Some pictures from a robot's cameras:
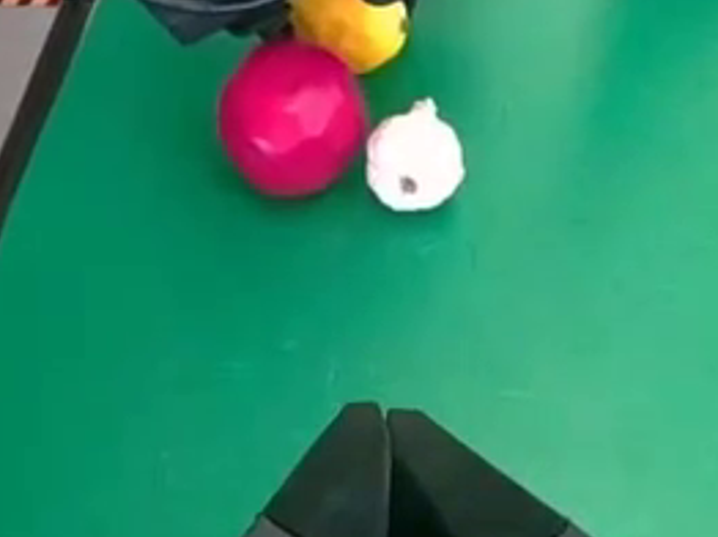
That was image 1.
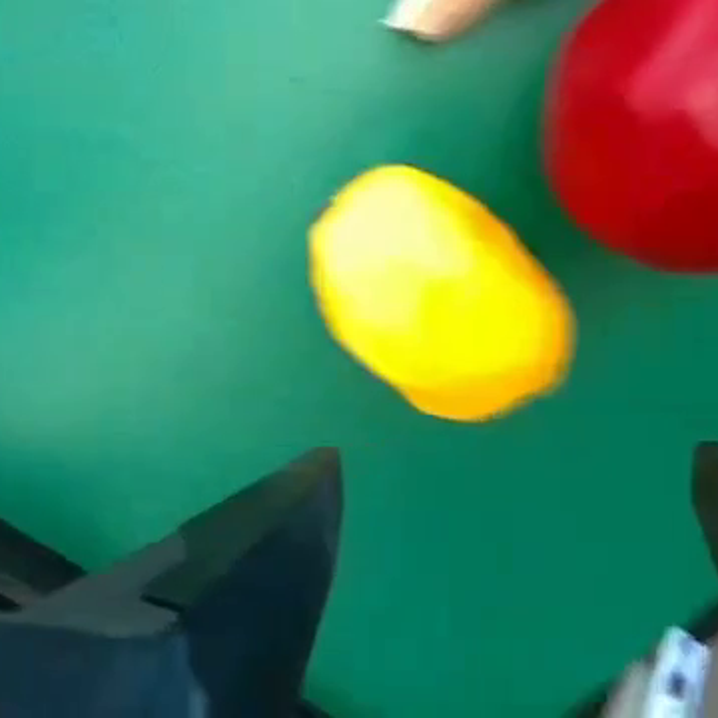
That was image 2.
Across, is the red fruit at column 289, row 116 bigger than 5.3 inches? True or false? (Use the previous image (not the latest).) False.
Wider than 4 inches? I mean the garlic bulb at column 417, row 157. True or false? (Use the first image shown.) False.
